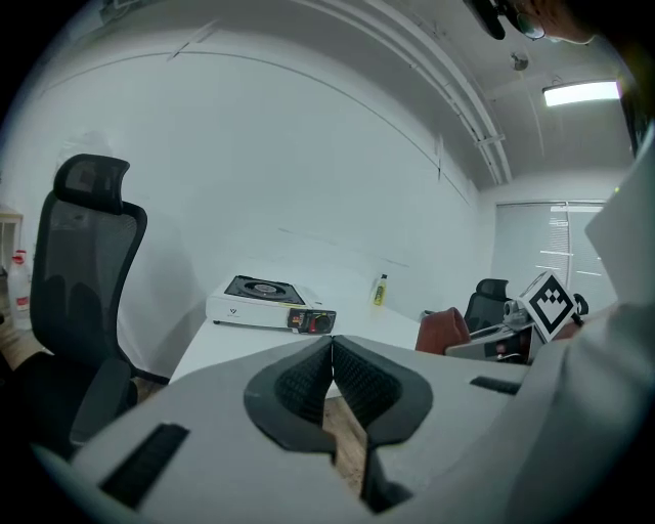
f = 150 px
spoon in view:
0.
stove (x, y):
(269, 304)
